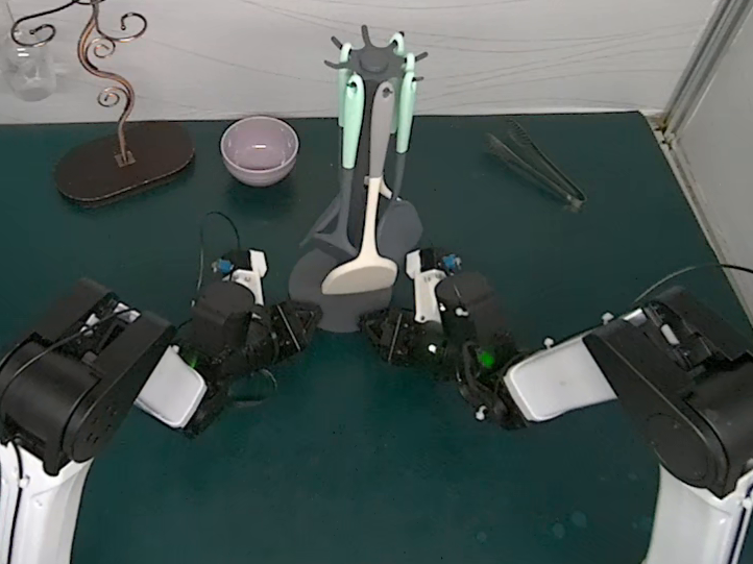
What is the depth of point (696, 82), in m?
1.183
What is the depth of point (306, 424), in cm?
92.7
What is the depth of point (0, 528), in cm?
60.3
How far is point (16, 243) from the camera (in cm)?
105.4
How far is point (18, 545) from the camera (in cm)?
59.7
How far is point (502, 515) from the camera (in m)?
0.851
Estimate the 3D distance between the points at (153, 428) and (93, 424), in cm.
22.2
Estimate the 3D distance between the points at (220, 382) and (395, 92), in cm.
35.8
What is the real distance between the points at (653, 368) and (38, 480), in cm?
45.4
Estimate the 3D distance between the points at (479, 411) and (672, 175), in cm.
63.6
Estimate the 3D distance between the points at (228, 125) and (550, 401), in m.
0.623
